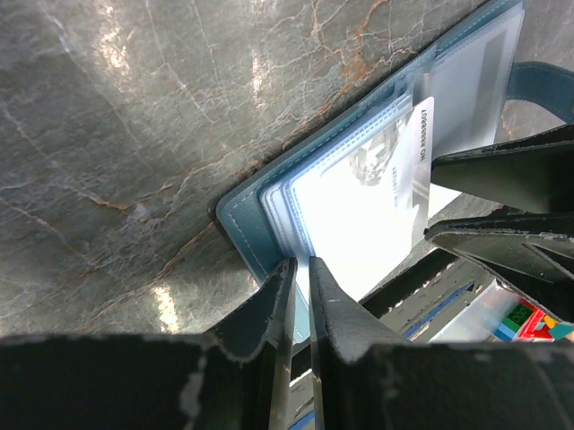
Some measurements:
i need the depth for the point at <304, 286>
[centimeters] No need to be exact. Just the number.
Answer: 15
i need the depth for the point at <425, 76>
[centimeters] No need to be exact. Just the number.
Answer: 14
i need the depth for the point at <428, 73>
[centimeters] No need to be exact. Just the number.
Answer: 14
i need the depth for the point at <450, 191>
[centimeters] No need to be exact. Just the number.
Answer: 20
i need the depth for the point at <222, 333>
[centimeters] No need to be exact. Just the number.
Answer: 8
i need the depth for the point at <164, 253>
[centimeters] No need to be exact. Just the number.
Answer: 11
